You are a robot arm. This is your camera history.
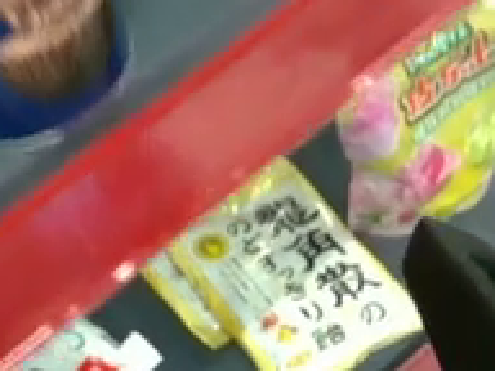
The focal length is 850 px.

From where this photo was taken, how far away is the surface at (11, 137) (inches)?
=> I'd say 9.2 inches.
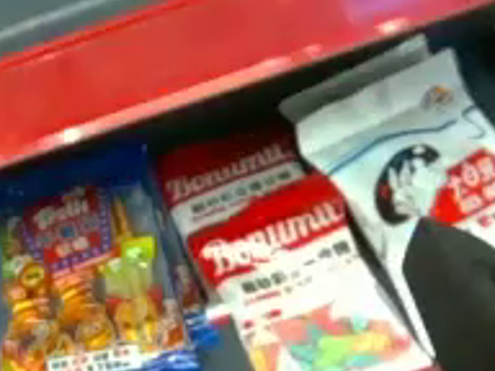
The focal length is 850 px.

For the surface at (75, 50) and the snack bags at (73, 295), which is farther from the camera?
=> The farther one is the snack bags at (73, 295).
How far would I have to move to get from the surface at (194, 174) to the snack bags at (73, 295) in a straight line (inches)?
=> ~6.5 inches
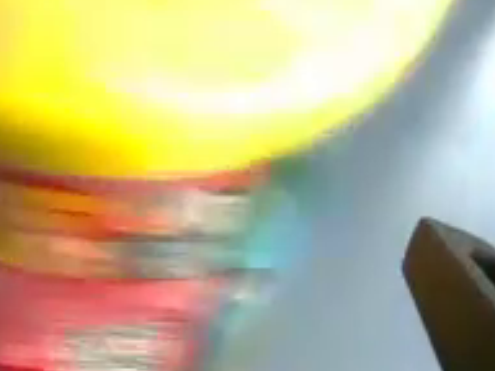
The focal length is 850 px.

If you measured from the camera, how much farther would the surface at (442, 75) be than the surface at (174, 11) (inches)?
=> Around 13.0 inches, I think.
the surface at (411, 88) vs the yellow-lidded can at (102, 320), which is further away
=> The surface at (411, 88), it's more distant.
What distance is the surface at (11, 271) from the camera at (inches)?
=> It's 4.2 inches away.
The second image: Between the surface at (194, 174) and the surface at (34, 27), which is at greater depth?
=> The surface at (194, 174) lies farther out.
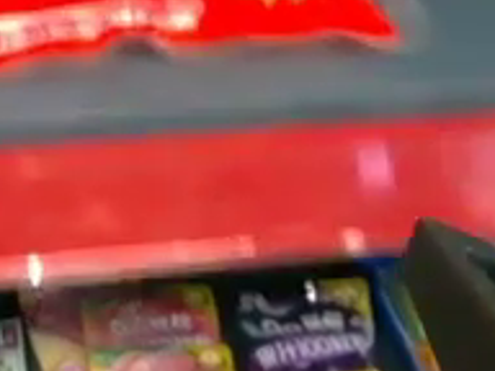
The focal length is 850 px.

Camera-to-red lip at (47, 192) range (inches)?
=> The camera is 9.6 inches from the red lip at (47, 192).
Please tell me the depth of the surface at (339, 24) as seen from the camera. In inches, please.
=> Its depth is about 11.8 inches.
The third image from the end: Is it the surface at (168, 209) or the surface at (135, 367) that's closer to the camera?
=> The surface at (135, 367) is closest.
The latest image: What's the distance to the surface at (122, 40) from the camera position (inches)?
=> Around 10.9 inches.
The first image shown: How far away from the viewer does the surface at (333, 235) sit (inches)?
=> About 27.4 inches from the camera.
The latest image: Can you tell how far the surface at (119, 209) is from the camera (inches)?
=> Approximately 9.9 inches.
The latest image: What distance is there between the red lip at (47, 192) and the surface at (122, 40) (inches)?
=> Best guess: 2.4 inches.
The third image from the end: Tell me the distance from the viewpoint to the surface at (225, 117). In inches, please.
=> It's roughly 32.6 inches from the lens.
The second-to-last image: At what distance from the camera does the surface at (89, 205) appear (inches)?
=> It's 3.9 inches away.
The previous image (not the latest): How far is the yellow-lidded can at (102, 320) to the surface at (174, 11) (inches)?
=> Approximately 1.8 inches.
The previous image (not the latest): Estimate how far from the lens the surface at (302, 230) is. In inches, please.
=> Somewhere near 13.7 inches.
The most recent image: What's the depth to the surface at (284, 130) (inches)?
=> The surface at (284, 130) sits about 10.5 inches away.
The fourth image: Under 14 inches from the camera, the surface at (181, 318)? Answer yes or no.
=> No.
